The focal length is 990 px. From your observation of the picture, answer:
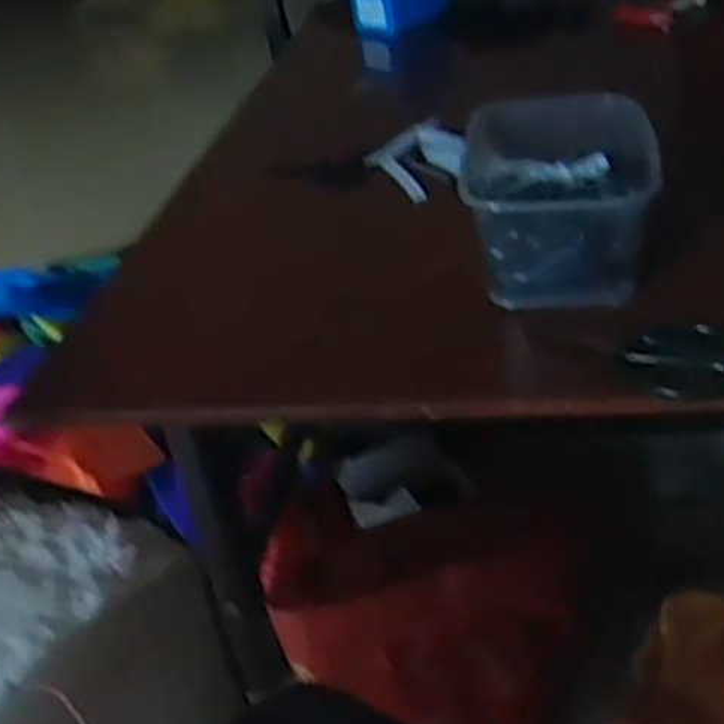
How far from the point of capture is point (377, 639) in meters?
0.882

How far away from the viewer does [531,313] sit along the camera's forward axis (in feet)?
2.460

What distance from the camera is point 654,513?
1.165 m

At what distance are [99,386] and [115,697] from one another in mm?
559

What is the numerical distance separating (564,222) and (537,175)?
0.240 ft

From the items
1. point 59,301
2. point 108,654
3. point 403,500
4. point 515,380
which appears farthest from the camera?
point 59,301

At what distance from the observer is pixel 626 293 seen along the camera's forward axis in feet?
2.551

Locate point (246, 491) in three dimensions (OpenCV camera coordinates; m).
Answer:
(-0.135, 0.151, 1.185)

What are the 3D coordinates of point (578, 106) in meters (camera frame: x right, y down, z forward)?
(0.188, -0.222, 0.843)

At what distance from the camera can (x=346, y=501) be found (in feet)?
3.838

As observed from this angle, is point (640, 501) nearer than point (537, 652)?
No

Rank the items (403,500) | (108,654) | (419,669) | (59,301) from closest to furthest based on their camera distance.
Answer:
(108,654)
(419,669)
(403,500)
(59,301)

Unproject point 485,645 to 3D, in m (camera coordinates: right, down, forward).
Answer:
(0.112, 0.254, 0.903)

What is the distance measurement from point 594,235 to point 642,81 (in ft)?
2.668

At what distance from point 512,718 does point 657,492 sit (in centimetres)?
38.0

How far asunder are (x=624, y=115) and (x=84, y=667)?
615mm

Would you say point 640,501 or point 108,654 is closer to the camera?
point 108,654

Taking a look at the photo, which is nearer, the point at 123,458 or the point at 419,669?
the point at 419,669

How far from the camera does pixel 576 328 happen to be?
707 mm

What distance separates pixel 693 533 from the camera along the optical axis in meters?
1.150

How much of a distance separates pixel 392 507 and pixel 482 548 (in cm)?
19.4

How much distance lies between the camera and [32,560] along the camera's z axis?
0.447 meters

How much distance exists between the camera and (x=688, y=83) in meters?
1.358
